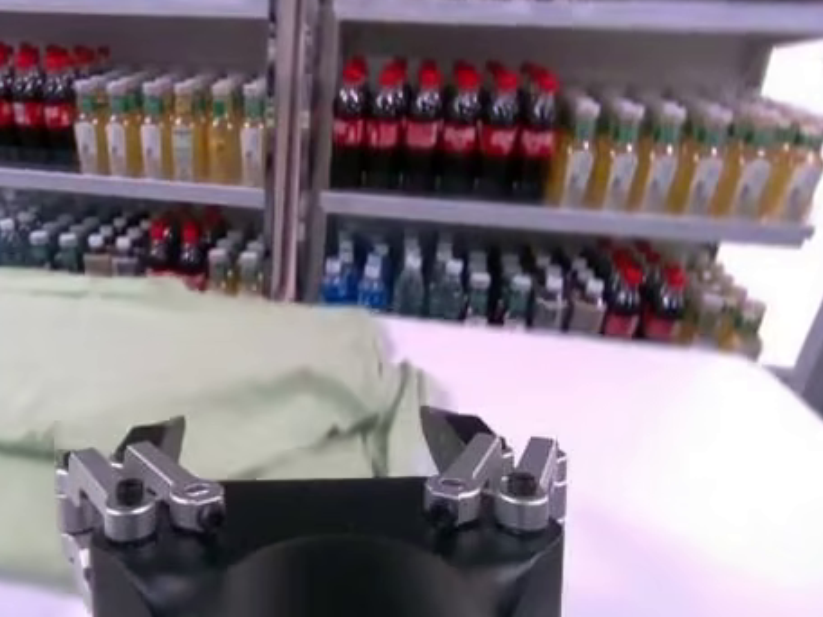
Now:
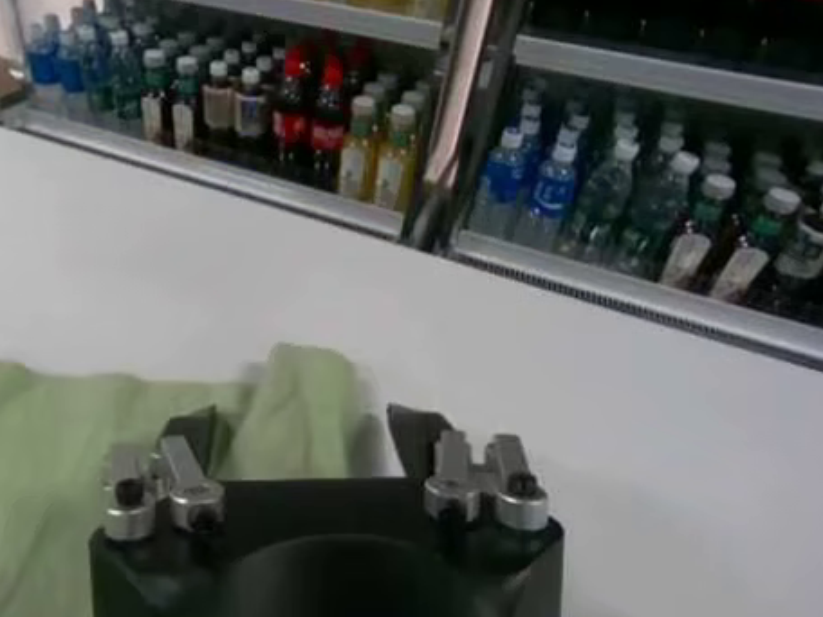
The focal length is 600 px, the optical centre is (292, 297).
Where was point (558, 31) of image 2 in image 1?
[347, 187]
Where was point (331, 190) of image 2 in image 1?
hidden
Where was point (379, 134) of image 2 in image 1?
[234, 276]
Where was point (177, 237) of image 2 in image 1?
[95, 309]
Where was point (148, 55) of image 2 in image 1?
[34, 235]
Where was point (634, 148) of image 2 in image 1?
[418, 261]
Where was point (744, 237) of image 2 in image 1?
[507, 313]
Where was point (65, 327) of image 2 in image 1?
[36, 354]
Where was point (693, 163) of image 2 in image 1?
[459, 266]
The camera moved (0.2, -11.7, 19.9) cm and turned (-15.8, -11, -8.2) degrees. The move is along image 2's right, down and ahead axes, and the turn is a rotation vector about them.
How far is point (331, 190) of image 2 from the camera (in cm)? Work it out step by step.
Same point in image 1: hidden, so can't triangulate
Depth ~ 113.2 cm
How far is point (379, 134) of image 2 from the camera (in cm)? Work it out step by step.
Same point in image 1: (234, 276)
Lens distortion: small
With the camera's turn undone = (234, 276) rotated by (15.8, 11, 8.2) degrees = (366, 104)
Disparity in y = 104 - 134 = -30 px
Pixels from centre = 104 - 297 = -193 px
Depth = (focal length * move down - pixels from centre * move ahead) / disparity = (600 * (-11.7) - (-193) * 19.9) / (-30) = (-7020 - (-3840.7)) / (-30) = -3179.3 / (-30) = 106.0 cm
